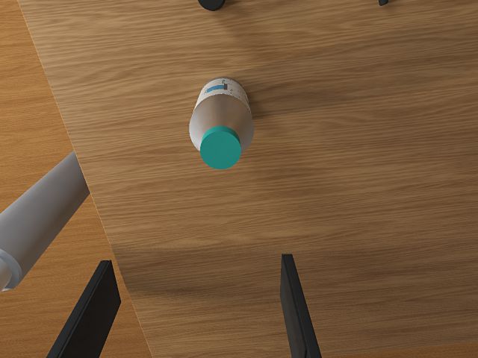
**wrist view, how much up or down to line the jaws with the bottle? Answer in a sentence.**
In the end effector frame, the vertical misalignment between the approach axis and the bottle is 24 mm up.

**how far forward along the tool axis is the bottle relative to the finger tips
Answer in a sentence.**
Ignoring sideways offset, the bottle is ahead of the fingertips along the approach axis by 143 mm.

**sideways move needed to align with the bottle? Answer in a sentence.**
With respect to the gripper tips, the lateral displacement of the bottle is 7 mm right.

